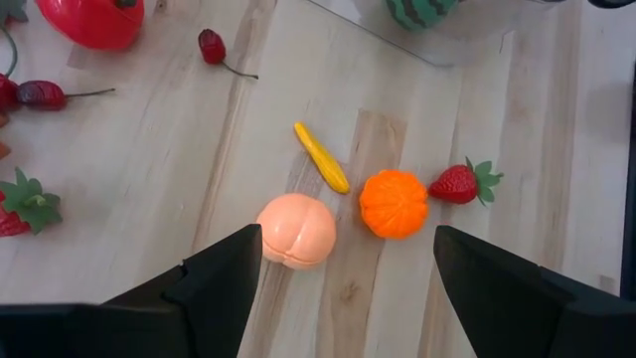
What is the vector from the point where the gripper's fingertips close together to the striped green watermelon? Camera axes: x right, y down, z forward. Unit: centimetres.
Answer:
(6.9, -14.8, 14.2)
